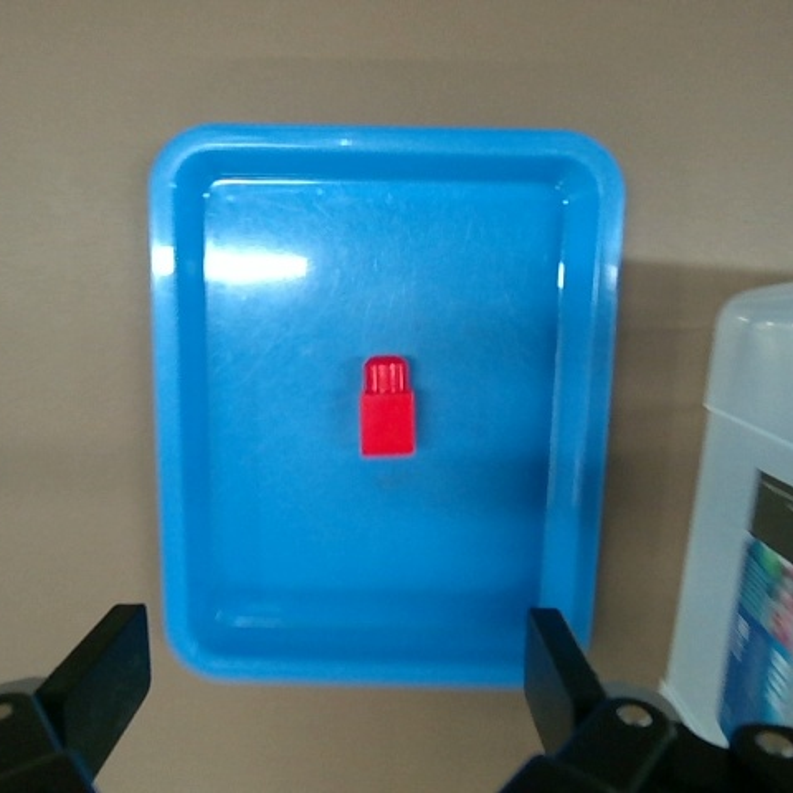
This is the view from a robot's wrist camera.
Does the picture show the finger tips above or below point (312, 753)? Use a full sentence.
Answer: The finger tips appear above point (312, 753) in the picture.
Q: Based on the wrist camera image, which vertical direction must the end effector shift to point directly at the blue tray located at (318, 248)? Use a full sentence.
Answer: Pointing the TCP at the blue tray means moving it in the image up.
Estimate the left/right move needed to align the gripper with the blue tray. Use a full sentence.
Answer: Compared with the fingertips, the blue tray sits off to the side by 2.6 cm left.
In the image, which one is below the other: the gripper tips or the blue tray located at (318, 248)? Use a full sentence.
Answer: The gripper tips appear below the blue tray located at (318, 248) in the image.
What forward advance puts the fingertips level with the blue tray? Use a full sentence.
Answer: The blue tray lies ahead of the gripper tips, along the gripper axis, by 23.4 cm.
